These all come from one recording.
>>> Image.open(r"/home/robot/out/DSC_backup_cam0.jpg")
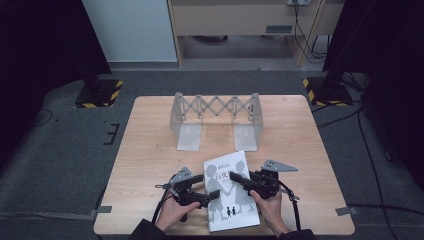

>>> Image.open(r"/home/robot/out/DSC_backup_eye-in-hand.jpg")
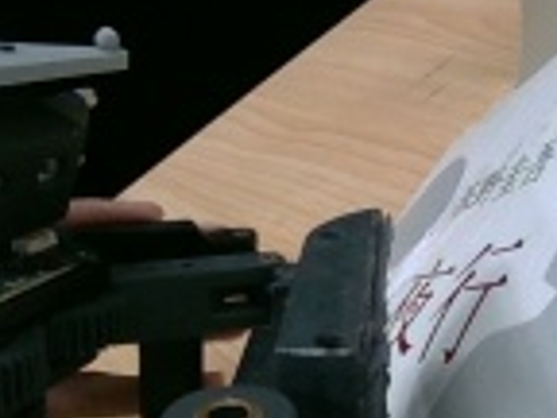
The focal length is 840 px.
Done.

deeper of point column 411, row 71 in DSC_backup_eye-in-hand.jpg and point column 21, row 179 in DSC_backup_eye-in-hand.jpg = point column 411, row 71 in DSC_backup_eye-in-hand.jpg
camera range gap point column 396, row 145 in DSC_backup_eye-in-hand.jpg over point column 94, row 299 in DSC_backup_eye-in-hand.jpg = 17.5 cm
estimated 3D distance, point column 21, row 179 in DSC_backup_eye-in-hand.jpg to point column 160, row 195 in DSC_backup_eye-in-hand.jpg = 29.8 cm
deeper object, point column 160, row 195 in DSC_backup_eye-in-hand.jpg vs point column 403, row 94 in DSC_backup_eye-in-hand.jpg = point column 160, row 195 in DSC_backup_eye-in-hand.jpg
